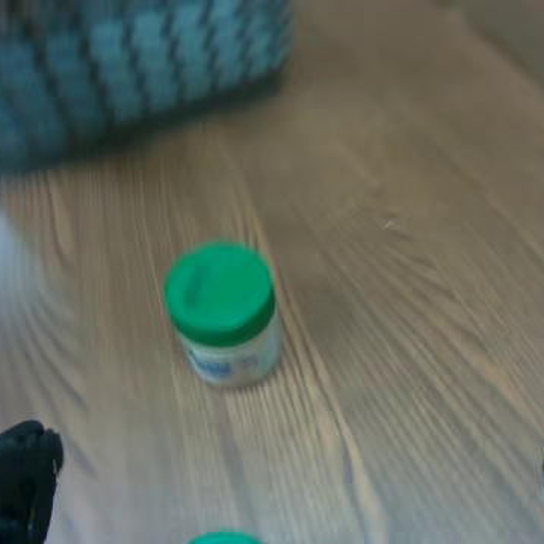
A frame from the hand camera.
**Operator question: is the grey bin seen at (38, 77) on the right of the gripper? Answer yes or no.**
no

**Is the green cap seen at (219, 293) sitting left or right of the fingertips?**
left

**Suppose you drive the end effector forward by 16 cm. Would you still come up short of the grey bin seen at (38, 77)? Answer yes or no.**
yes

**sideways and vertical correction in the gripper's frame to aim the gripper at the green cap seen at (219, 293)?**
5.6 cm to the left; 6.3 cm down

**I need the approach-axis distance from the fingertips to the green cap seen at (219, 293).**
18.7 cm

